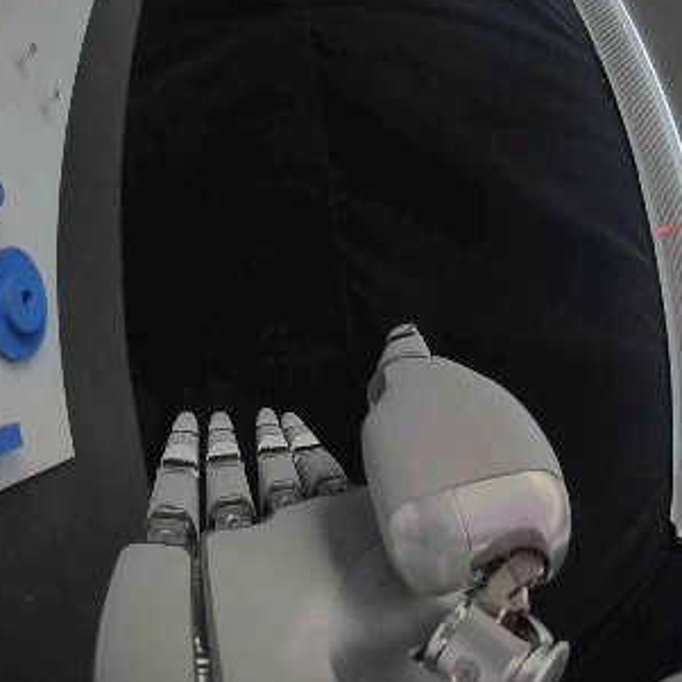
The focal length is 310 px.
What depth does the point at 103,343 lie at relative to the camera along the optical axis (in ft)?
0.858

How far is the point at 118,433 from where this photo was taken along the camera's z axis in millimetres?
269

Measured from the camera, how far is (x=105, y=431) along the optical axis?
24.7 cm

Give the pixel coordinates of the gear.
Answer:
(12,304)

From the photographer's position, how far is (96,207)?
0.256 metres

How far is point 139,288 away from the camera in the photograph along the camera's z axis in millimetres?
310

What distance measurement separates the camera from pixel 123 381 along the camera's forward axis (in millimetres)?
291

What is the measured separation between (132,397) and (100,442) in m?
0.074

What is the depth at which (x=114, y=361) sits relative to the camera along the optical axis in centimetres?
27.9

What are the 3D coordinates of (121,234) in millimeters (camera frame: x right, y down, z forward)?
(-269, -99, 307)

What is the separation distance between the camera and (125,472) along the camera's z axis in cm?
26.9

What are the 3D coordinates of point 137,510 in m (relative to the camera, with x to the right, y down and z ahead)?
(-0.221, 0.150, 0.272)
